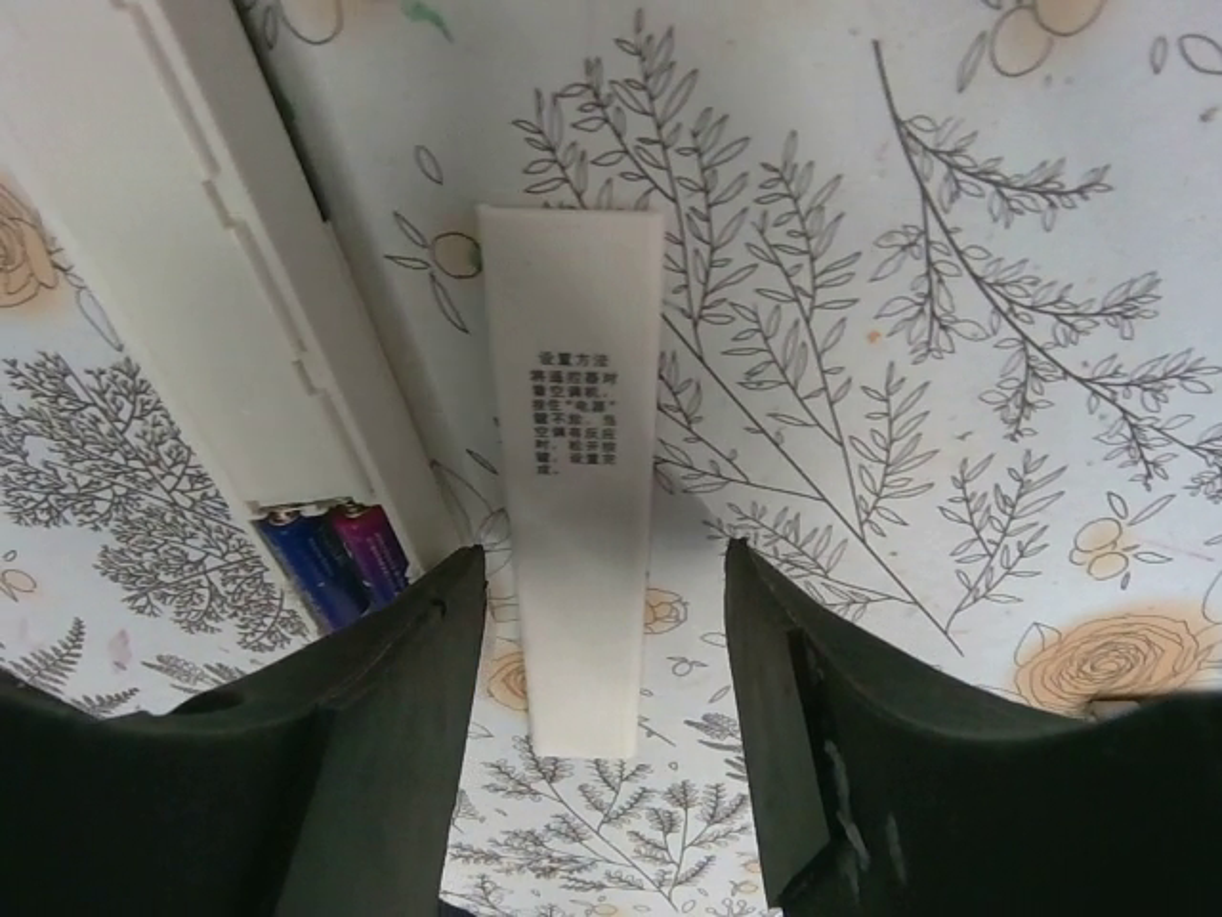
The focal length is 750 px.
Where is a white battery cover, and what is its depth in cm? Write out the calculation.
Position in the image: (569, 478)
Endpoints: (505, 481), (652, 485)
Size in the image = sqrt((652 - 505)^2 + (485 - 481)^2) = 147 px
Physical size: about 2.9 cm
Distance = focal length * physical size / size in the image = 750 * 2.9 / 147 = 14.8 cm
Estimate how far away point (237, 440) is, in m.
0.118
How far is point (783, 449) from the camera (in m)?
0.145
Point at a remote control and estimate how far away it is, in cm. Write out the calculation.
Position in the image: (182, 325)
Endpoints: (114, 328), (332, 231)
Size in the image = sqrt((332 - 114)^2 + (328 - 231)^2) = 239 px
Physical size: about 3.4 cm
Distance = focal length * physical size / size in the image = 750 * 3.4 / 239 = 10.7 cm
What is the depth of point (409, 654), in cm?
9.4
